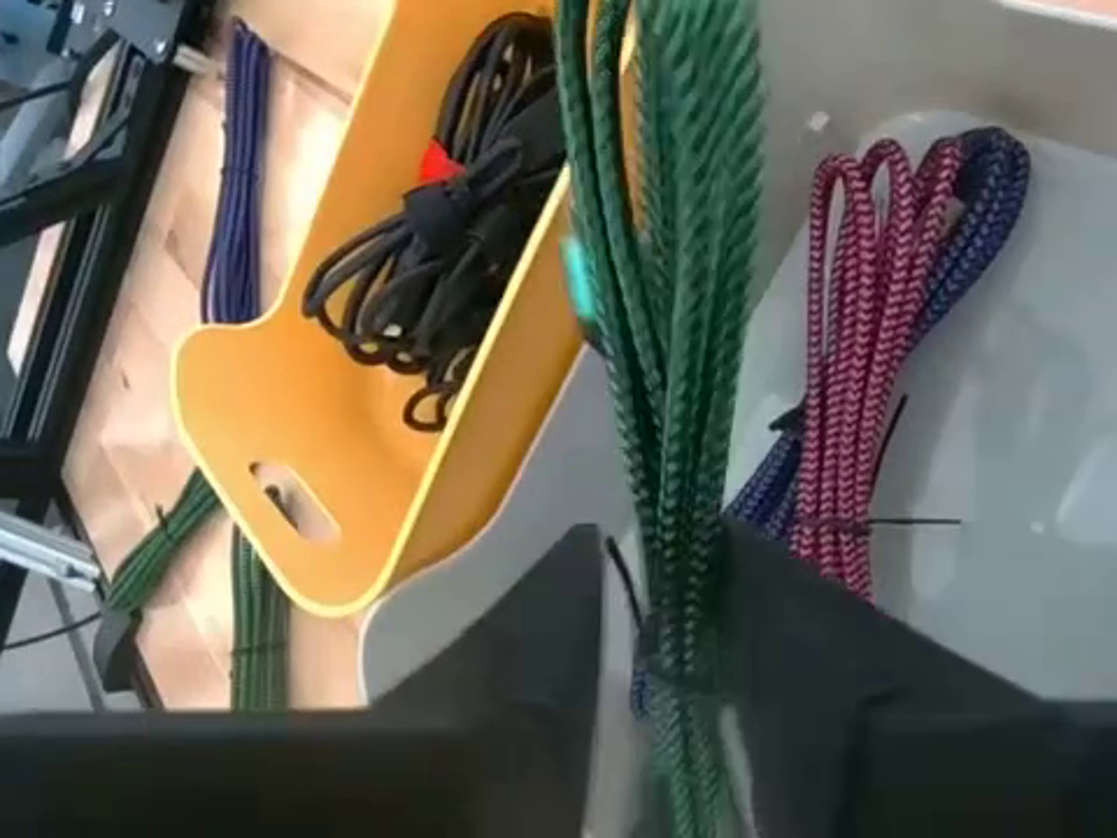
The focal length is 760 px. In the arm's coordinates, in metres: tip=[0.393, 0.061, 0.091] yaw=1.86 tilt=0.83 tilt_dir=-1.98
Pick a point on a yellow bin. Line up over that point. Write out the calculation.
Yellow bin: at (282, 406)
Where the gripper would land: (858, 543)
Offset right in the image ≈ -0.192 m
Offset up in the image ≈ 0.047 m
Image right, in the arm's axes = (cos(yaw), sin(yaw)) = (cos(1.86), sin(1.86)) = (-0.285, 0.958)
Image up, in the arm's axes = (-sin(yaw), cos(yaw)) = (-0.958, -0.285)
Move = offset right * image right + offset up * image up = -0.192 * (-0.285, 0.958) + 0.047 * (-0.958, -0.285) = (0.010, -0.197) m
Target = tip + move = (0.393, 0.061) + (0.010, -0.197) = (0.403, -0.136) m
Length of the move = sqrt(0.010^2 + (-0.197)^2) = 0.197 m
Lined up already (within 0.02 m)? 0.197 >= 0.02, so no
